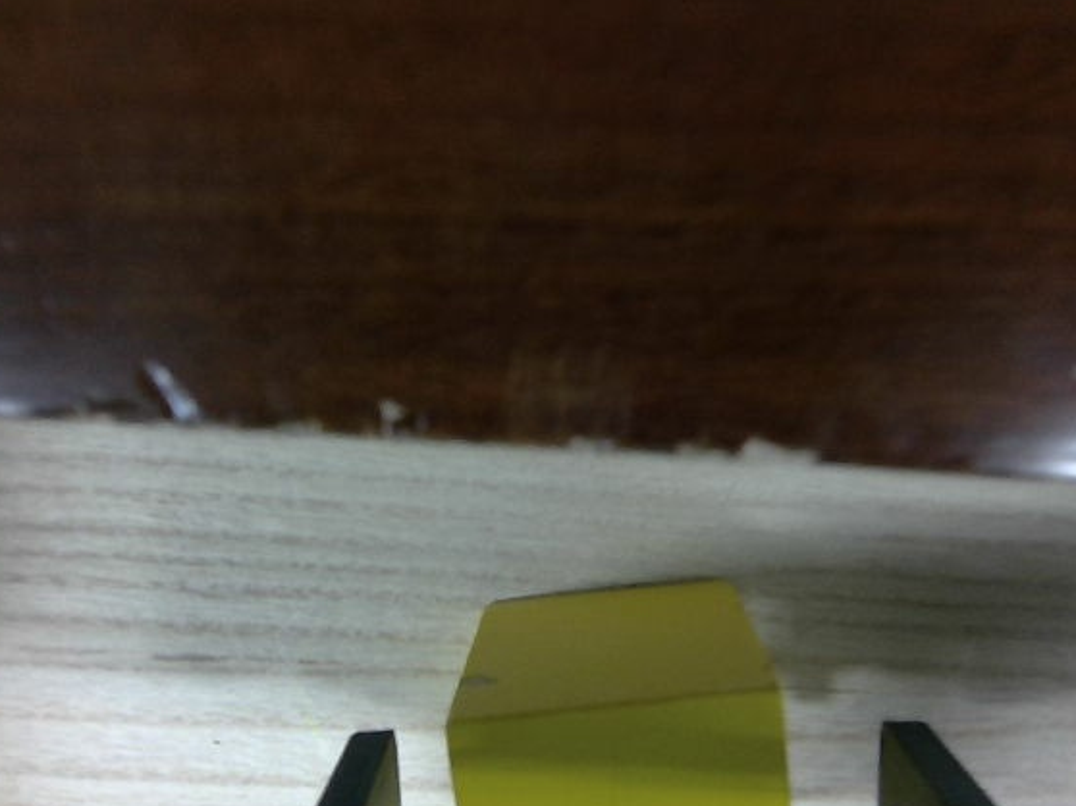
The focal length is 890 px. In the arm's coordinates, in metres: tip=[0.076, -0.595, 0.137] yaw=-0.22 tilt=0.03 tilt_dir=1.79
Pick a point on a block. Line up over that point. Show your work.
Block: pixel (618, 735)
Spot straight below the gripper: (634, 756)
Error right in the picture ~ -0.004 m
Error up in the picture ~ 0.017 m
Picture right, in the arm's axes = (cos(yaw), sin(yaw)) = (cos(-0.22), sin(-0.22)) = (0.976, -0.218)
Picture up, in the arm's axes = (-sin(yaw), cos(yaw)) = (0.218, 0.976)
Move = error right * picture right + error up * picture up = -0.004 * (0.976, -0.218) + 0.017 * (0.218, 0.976) = (0.000, 0.017) m
Goal = tip + move = (0.076, -0.595) + (0.000, 0.017) = (0.076, -0.578) m
Length of the move = sqrt(0.000**2 + 0.017**2) = 0.017 m
Lined up before moving (within 0.02 m)? 0.017 < 0.02, so yes
